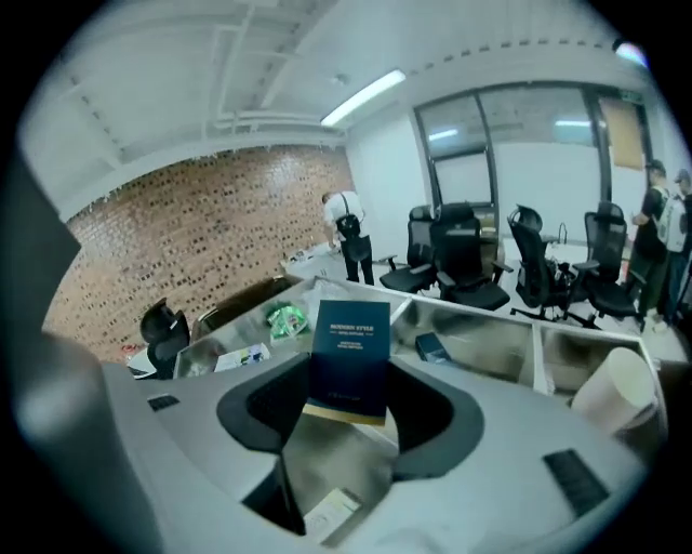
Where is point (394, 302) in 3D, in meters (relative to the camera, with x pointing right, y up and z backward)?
(0.095, -0.060, -0.317)

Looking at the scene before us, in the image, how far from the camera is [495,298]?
3.345ft

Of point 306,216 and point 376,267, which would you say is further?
point 376,267

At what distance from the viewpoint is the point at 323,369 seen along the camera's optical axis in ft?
0.328

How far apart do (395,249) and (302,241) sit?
164.7cm

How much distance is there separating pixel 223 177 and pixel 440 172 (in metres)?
3.010

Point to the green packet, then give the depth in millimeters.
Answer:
[288, 318], 401 millimeters

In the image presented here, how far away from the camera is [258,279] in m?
2.040

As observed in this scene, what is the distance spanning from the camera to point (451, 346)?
0.256m

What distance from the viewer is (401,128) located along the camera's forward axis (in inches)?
70.85

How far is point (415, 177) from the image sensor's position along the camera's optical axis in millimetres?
2050

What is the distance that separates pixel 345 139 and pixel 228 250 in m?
2.689

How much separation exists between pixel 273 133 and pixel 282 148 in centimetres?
27.3

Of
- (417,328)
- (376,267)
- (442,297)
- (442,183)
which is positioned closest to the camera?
(417,328)

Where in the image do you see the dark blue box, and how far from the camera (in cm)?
[350, 352], 10.1 cm

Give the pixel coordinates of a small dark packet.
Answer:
(433, 347)

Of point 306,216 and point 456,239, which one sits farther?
point 306,216

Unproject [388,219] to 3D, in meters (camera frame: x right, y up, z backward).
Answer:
(0.728, 0.935, -2.702)

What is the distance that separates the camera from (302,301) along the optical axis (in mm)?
458

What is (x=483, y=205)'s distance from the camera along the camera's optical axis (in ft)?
5.836

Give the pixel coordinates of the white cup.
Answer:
(611, 394)
